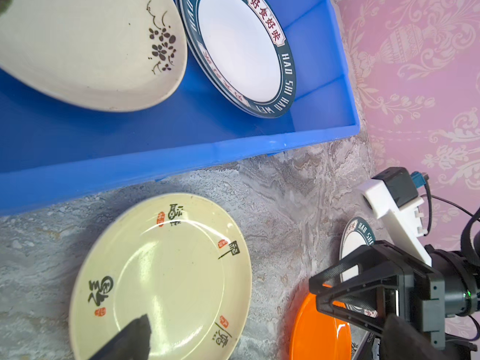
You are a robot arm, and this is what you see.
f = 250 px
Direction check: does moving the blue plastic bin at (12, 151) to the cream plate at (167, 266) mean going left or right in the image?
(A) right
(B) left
A
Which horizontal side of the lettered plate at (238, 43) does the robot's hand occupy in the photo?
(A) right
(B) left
A
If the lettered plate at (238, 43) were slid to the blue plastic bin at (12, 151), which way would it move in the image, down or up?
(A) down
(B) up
A
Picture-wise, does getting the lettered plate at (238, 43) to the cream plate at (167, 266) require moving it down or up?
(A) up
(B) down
B
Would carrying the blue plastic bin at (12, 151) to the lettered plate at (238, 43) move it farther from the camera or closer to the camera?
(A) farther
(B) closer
A
